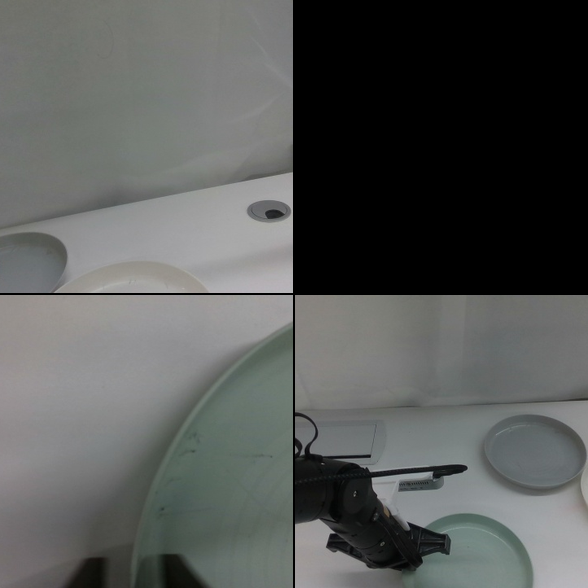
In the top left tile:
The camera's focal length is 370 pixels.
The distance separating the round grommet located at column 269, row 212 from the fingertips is 17.5 inches.
